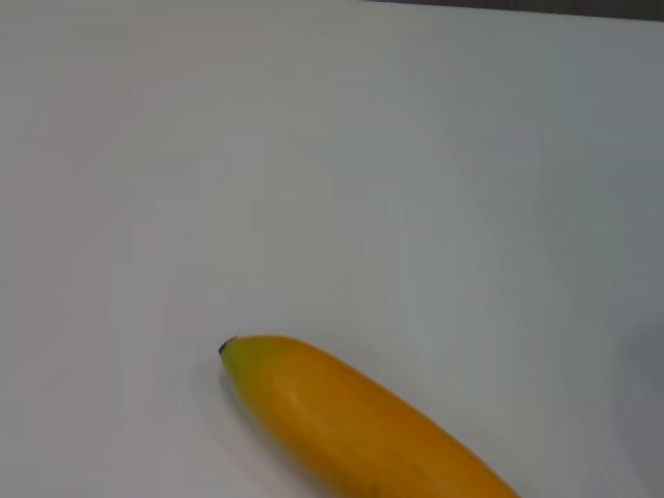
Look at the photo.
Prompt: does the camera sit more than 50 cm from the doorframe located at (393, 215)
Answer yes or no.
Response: doorframe not visible

